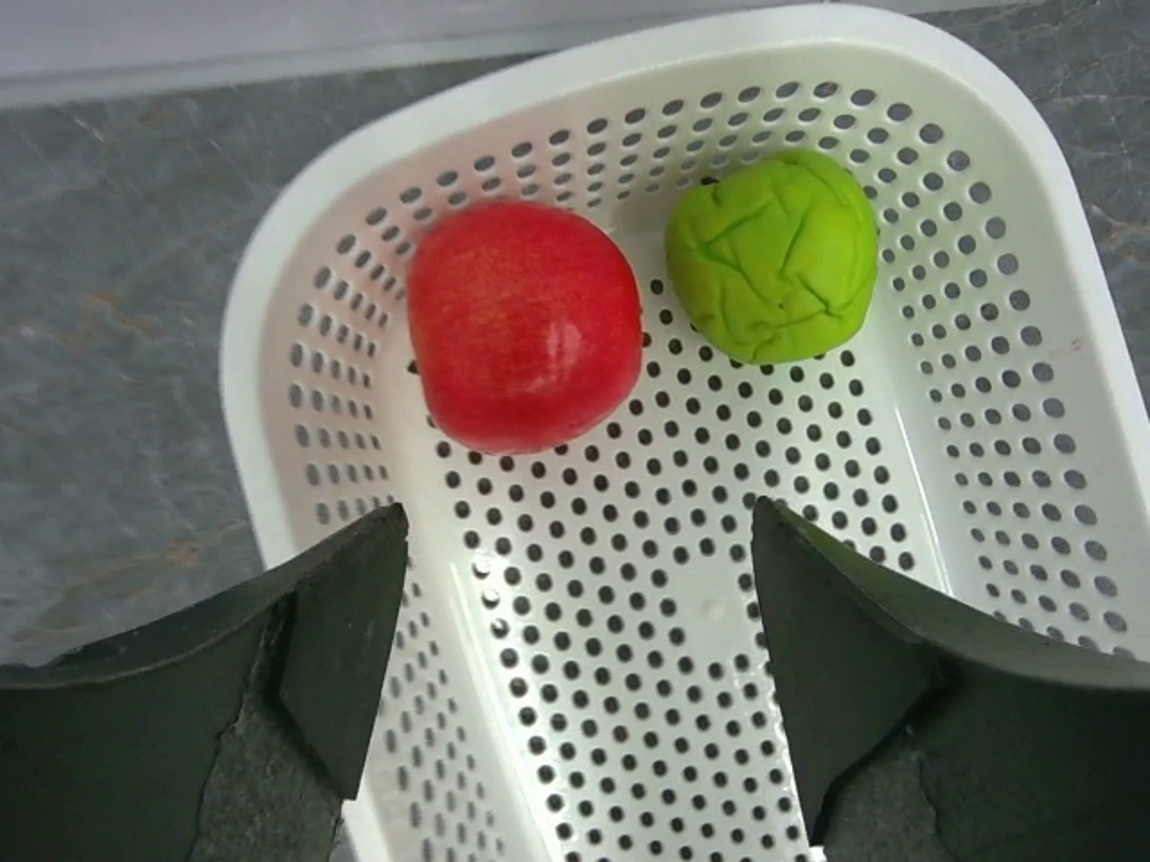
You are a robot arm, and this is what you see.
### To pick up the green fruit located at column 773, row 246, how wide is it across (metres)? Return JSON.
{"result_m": 0.063}

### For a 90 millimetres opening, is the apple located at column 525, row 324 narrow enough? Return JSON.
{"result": true}

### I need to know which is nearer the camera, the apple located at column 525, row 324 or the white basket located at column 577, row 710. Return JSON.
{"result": "apple"}

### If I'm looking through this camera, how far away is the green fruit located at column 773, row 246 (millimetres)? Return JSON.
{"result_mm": 208}

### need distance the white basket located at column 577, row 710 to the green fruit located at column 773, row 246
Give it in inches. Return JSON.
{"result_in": 7.2}

